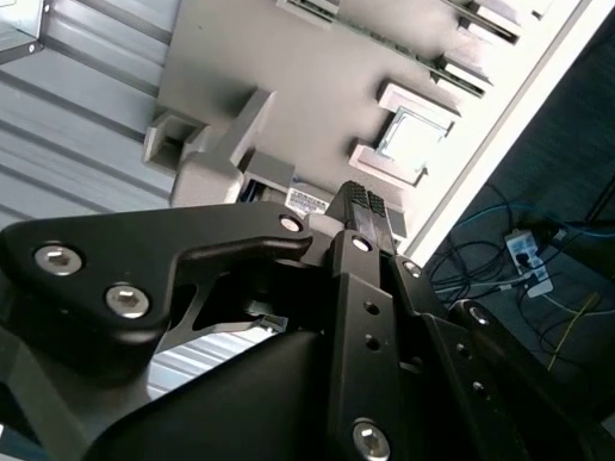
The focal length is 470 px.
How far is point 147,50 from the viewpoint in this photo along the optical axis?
0.34 metres

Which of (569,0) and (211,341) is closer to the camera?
(569,0)

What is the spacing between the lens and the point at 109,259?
77mm

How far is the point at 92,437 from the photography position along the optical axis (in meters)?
0.06

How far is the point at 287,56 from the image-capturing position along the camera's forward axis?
323 millimetres

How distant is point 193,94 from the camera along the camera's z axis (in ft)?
1.13

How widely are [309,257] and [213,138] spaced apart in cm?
26.4

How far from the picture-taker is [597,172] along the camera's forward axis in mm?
1167

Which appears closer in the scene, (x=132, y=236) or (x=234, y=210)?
(x=132, y=236)

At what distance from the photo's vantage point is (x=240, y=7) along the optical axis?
0.31 m

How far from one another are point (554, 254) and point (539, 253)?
2.40 inches

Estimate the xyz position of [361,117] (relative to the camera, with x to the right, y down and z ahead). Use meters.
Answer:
(0.039, -0.081, 0.339)

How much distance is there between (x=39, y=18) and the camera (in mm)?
326

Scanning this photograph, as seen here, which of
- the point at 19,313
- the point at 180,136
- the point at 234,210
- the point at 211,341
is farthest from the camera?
the point at 211,341

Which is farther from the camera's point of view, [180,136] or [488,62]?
[180,136]

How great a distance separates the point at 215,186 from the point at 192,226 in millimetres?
130

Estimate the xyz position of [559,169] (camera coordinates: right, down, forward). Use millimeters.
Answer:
(647, -157, 1178)

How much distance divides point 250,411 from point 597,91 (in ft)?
4.16

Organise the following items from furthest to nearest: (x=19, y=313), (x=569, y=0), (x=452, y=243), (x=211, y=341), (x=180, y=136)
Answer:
(x=452, y=243) > (x=211, y=341) > (x=180, y=136) > (x=569, y=0) > (x=19, y=313)

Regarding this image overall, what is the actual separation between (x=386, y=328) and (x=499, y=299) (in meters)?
1.45

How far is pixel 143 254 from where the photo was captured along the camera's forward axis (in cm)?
8.2

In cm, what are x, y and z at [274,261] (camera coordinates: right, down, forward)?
(-0.7, 0.7, 10.9)

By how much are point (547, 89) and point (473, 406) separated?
1.017 feet
